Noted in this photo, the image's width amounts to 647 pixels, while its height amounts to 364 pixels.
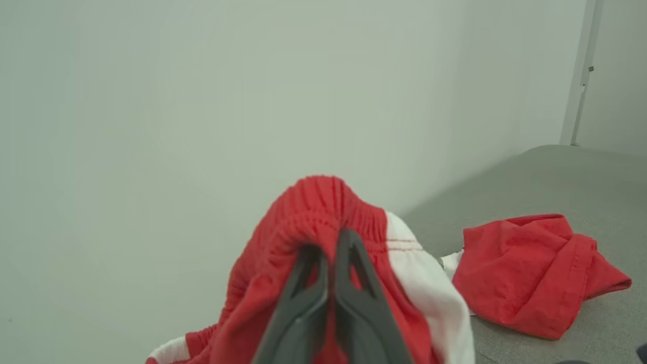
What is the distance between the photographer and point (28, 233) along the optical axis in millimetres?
386

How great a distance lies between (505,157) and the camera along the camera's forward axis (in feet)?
4.20

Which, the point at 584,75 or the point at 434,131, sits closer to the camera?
the point at 434,131

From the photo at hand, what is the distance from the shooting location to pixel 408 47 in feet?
2.48

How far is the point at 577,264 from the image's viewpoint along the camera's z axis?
44.2 cm

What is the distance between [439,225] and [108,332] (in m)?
0.58

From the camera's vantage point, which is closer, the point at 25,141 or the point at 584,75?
the point at 25,141

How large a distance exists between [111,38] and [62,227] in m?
0.21

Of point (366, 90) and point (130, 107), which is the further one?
point (366, 90)

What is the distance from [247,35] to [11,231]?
34.9 centimetres

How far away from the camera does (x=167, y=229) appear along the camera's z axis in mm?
497

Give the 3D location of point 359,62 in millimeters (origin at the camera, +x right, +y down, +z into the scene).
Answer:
(63, -200, 673)

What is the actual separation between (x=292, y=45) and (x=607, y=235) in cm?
63.9

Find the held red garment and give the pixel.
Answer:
(312, 202)

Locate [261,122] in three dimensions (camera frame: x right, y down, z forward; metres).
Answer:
(-0.088, -0.083, 0.563)

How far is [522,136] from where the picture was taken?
1337 millimetres

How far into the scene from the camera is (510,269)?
0.47 meters

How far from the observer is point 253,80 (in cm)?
53.8
